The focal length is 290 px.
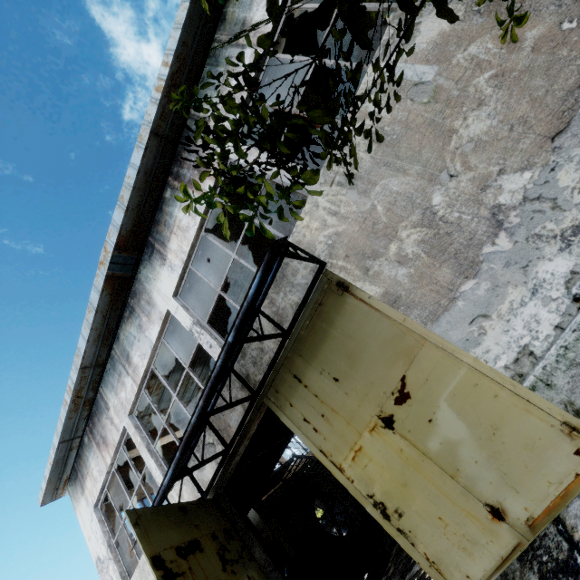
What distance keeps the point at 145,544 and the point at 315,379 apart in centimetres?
323

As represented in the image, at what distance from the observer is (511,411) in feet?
11.4

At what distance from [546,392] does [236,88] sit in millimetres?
4598

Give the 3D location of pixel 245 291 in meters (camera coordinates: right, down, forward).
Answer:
(-2.01, 0.06, 12.98)

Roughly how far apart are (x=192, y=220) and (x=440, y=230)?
5.56 metres

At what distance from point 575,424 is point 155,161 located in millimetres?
9268

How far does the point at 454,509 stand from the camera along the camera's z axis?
3777 millimetres

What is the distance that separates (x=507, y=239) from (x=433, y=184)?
1.20 meters

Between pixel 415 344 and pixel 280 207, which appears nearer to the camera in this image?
pixel 280 207

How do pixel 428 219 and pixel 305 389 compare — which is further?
pixel 305 389

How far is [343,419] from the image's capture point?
15.4 ft

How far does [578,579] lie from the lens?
267cm

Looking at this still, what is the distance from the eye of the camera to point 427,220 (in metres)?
4.11

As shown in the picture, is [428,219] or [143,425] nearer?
[428,219]

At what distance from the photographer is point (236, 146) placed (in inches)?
96.0

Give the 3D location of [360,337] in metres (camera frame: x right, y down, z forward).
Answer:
(1.11, 0.75, 4.58)

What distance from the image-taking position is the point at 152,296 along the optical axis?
805 centimetres

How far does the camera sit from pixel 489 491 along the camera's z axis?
357cm

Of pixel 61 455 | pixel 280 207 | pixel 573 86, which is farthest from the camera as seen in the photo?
pixel 61 455

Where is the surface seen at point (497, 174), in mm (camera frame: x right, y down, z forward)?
(2626, -1459, 3662)

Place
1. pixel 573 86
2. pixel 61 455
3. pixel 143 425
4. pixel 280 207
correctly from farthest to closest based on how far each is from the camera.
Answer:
pixel 61 455 > pixel 143 425 > pixel 573 86 > pixel 280 207

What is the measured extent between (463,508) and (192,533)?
13.8 feet

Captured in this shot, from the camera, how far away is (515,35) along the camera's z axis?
2.42 meters
